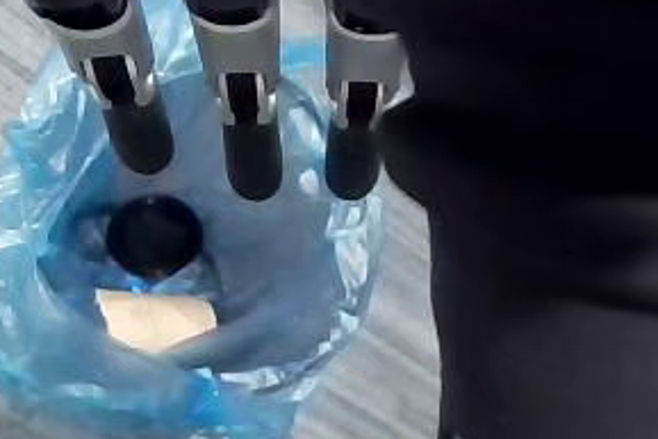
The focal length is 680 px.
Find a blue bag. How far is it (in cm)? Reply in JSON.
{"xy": [14, 283], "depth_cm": 30.8}
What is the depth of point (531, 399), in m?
0.07
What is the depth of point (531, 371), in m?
0.07
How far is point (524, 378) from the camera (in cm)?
7.0
